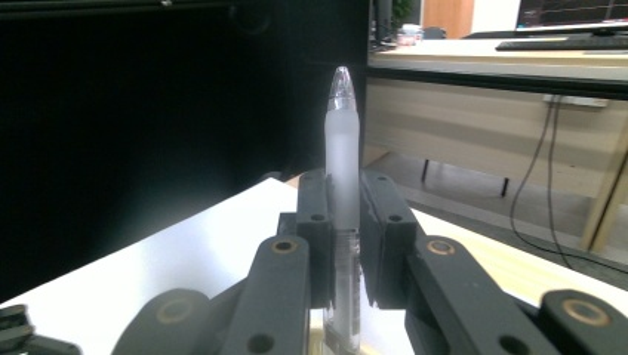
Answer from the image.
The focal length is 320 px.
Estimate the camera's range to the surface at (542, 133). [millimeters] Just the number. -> 1189
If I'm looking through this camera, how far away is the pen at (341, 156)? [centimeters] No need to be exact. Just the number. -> 9
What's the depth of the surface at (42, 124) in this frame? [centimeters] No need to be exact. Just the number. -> 87
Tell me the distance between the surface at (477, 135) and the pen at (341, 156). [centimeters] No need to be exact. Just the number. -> 146
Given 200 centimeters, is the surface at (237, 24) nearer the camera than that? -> yes
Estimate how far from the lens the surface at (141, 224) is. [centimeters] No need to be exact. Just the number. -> 110
